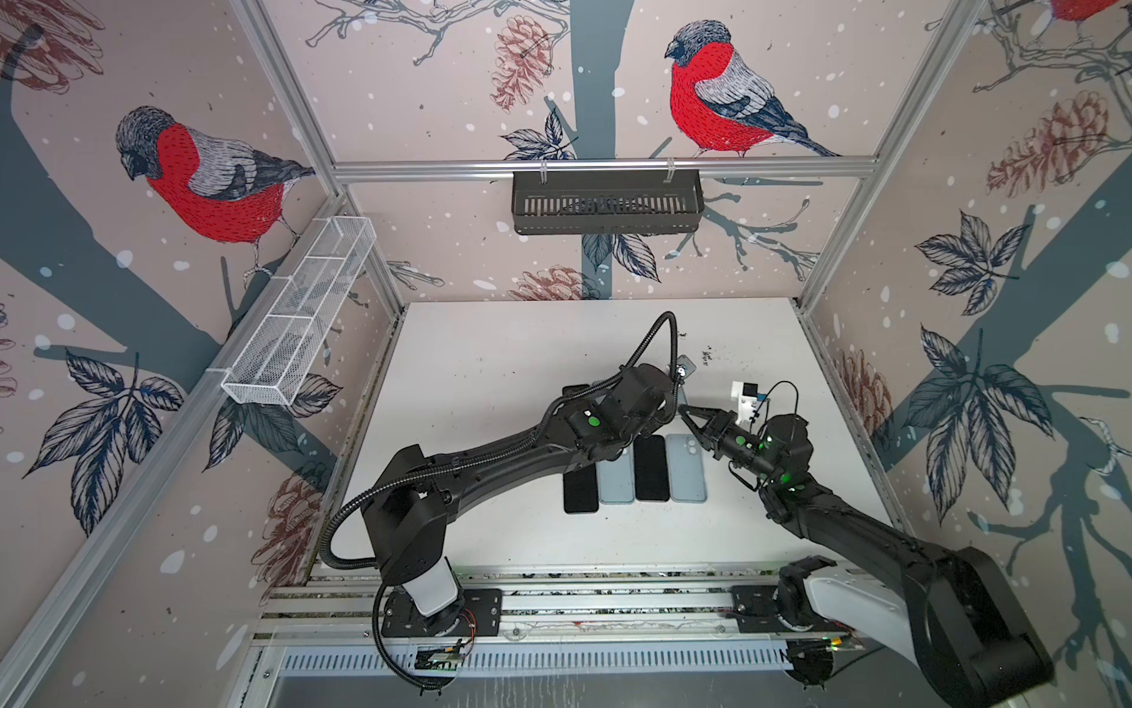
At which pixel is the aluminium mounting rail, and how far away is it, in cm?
(624, 596), 77.3 cm
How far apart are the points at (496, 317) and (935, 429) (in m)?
1.039
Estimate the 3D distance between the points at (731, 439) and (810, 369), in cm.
50.9
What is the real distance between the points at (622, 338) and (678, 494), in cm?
43.9
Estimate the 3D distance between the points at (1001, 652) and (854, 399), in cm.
73.6
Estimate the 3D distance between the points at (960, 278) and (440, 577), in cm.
96.9
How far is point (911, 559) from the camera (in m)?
0.463
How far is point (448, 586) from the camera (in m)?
0.610
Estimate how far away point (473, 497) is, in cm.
46.8
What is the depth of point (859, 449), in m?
0.970
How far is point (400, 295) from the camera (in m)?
1.272
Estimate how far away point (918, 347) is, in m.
0.839
